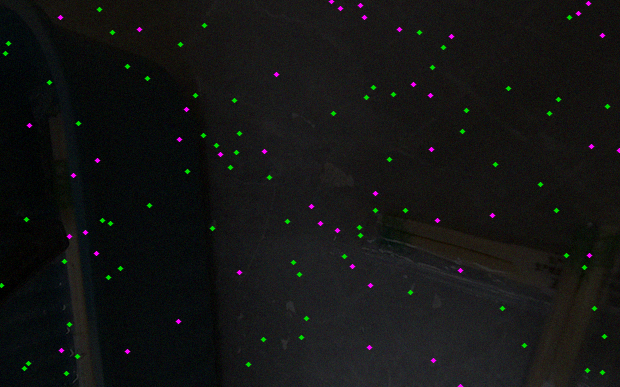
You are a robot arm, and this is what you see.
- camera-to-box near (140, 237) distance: 0.144 metres
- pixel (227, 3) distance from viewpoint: 0.173 metres
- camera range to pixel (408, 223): 0.136 metres
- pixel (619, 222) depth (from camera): 0.107 metres
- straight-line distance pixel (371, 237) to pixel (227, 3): 0.114 metres
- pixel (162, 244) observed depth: 0.153 metres
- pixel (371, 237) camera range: 0.144 metres
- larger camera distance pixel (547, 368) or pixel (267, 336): Pixel (267, 336)
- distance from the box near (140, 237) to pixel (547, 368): 0.145 metres
